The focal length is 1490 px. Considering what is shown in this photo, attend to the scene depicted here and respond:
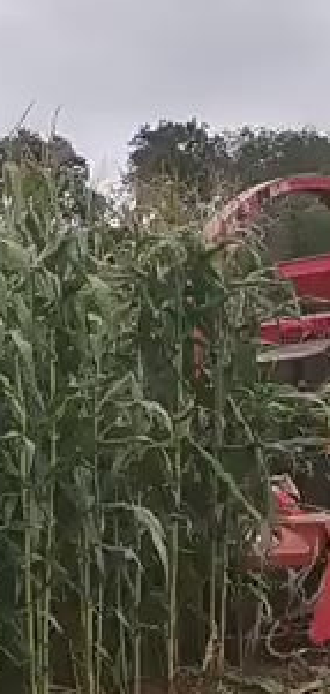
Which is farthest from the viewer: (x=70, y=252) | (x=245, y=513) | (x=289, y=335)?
(x=289, y=335)

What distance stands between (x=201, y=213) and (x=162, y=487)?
108cm

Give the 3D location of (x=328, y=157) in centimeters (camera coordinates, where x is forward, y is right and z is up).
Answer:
(3891, 425, 489)

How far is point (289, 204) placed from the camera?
8.00 metres

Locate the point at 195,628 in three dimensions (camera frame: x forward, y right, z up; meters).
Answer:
(5.51, 0.11, -1.05)

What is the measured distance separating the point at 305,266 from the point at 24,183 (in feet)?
11.6

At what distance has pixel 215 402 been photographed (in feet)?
17.3

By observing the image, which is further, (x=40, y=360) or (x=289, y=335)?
(x=289, y=335)

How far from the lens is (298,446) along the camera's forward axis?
17.9 feet

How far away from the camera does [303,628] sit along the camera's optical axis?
220 inches

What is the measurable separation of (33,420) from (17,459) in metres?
0.13

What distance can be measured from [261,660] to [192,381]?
46.0 inches

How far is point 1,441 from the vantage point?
4252 millimetres

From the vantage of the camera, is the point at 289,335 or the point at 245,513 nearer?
the point at 245,513

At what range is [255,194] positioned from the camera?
6.69 meters

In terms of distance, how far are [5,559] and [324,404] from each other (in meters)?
1.60

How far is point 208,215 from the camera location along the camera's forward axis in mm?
5547

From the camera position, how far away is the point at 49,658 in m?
4.78

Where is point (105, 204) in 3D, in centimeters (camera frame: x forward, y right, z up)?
(506, -20, 48)

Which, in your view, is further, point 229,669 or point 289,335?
point 289,335

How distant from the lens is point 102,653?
476cm

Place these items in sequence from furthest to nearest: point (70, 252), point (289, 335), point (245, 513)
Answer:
1. point (289, 335)
2. point (245, 513)
3. point (70, 252)

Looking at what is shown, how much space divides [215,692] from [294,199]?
3.57 metres
